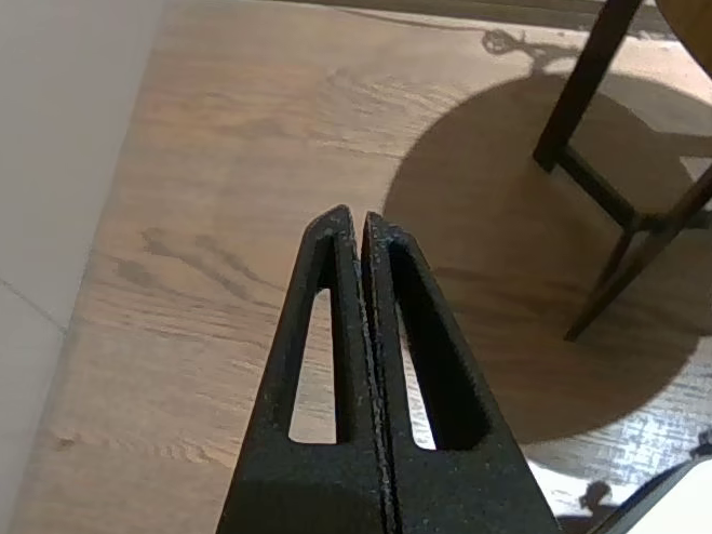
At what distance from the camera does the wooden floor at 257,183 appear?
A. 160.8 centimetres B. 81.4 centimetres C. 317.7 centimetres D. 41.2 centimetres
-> B.
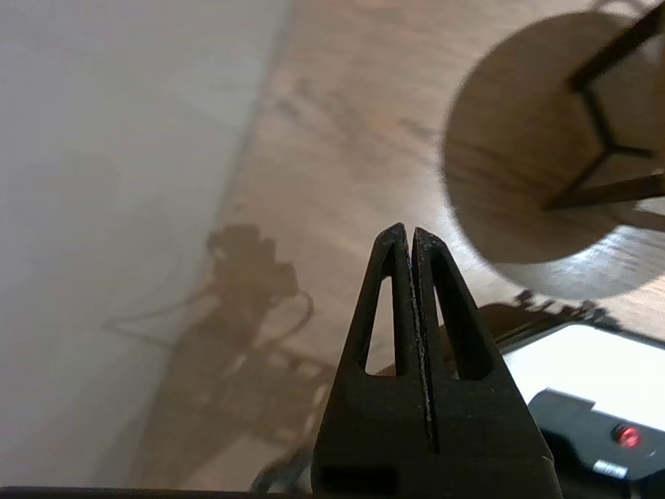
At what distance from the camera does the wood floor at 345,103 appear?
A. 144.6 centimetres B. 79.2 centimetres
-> B.
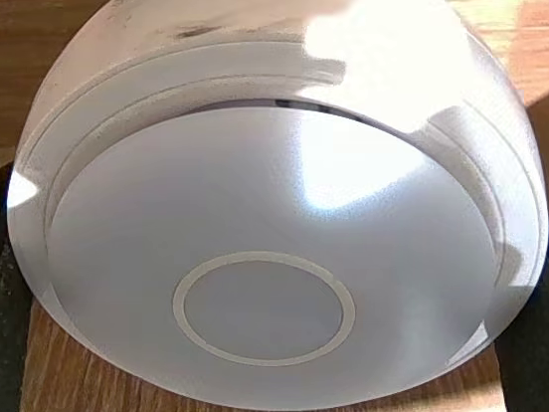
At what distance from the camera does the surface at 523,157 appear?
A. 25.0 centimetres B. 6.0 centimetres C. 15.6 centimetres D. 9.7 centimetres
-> D.
